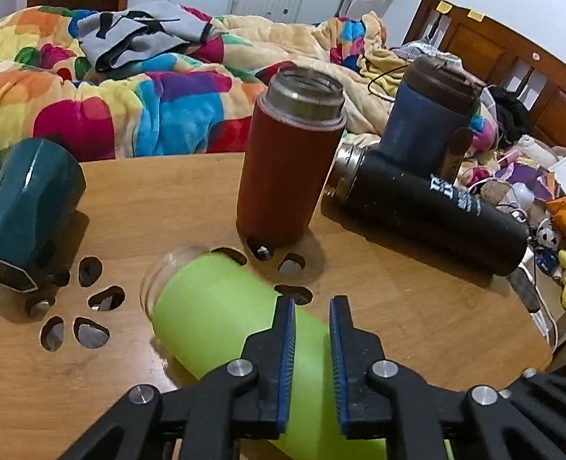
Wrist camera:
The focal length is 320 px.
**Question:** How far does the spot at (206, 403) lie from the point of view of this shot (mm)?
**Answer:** 71 mm

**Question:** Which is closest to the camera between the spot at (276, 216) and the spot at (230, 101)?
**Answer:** The spot at (276, 216)

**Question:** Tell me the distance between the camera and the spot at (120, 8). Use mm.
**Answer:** 1460 mm

